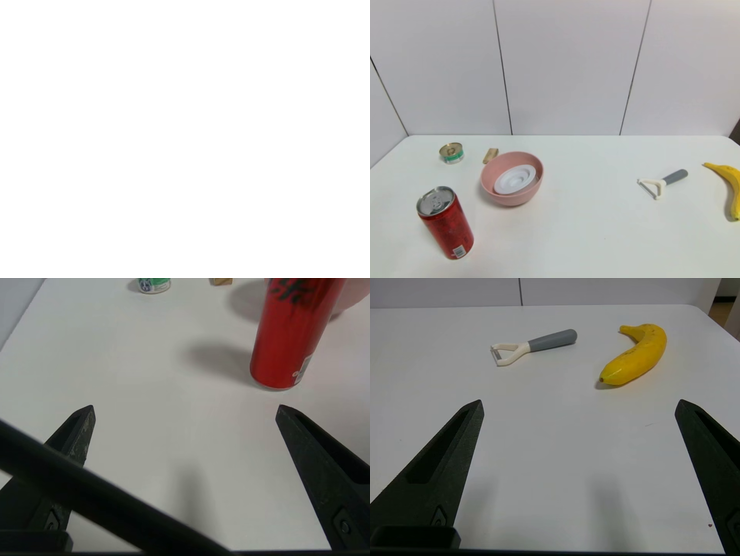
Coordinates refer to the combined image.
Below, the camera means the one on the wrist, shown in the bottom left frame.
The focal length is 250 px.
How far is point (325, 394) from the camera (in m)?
0.252
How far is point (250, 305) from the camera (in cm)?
37.7
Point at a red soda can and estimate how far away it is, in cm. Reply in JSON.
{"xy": [285, 335], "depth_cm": 21.7}
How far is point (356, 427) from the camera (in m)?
0.225
